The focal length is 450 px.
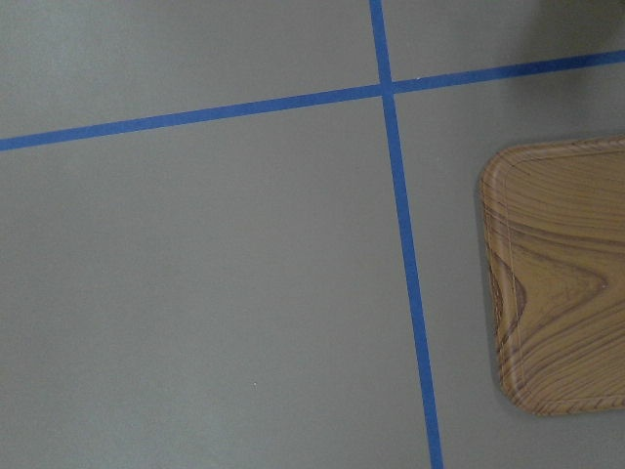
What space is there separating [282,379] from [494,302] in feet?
0.610

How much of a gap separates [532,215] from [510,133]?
2.80 inches

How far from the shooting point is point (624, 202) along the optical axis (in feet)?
1.167

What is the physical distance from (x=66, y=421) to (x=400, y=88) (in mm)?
403

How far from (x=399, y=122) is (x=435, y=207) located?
0.252 ft

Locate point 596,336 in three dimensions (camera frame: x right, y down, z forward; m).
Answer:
(0.224, 0.079, 0.356)

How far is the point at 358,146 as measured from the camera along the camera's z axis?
1.247 ft

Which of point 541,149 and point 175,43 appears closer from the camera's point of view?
point 541,149

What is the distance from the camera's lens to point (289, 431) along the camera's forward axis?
38.3cm

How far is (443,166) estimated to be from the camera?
0.377 m

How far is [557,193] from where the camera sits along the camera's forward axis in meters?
0.358

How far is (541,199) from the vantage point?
359mm

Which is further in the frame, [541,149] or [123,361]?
[123,361]

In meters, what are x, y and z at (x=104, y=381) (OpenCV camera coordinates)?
(-0.179, 0.125, 0.389)

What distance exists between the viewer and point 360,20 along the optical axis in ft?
1.248

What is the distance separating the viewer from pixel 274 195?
0.383 metres

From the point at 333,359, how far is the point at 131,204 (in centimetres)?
21.6

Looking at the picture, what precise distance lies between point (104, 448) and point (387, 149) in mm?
352

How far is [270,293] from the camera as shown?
383 millimetres

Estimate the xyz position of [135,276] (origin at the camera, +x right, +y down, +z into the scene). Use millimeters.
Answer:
(-152, 34, 388)
